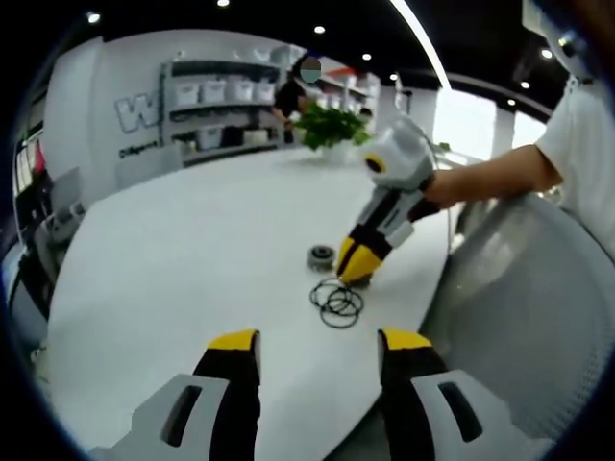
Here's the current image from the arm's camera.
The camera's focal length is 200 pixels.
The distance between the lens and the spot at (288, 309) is 22.4 centimetres.
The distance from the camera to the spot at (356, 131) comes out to 81.3 centimetres.
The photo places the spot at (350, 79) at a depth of 277.1 centimetres.
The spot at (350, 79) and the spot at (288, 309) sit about 387.4 centimetres from each other.
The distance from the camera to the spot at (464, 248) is 30.3 centimetres.
